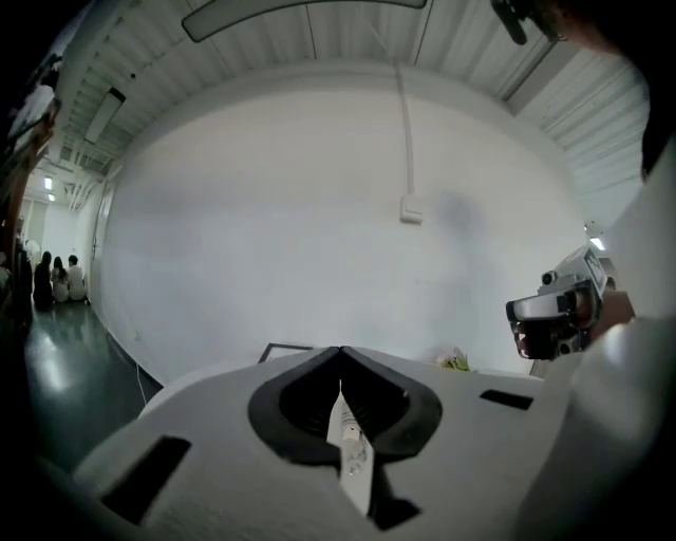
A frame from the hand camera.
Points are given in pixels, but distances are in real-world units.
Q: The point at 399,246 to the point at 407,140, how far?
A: around 51.9 centimeters
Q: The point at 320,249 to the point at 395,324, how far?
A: around 40.1 centimeters
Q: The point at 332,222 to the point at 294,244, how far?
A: around 17.0 centimeters
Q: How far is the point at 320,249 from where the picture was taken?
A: around 59.4 centimeters
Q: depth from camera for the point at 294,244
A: around 60.1 centimeters
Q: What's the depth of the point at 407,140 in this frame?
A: around 58.3 centimeters
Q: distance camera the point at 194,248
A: around 63.5 centimeters
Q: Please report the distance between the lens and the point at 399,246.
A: around 57.5 centimeters
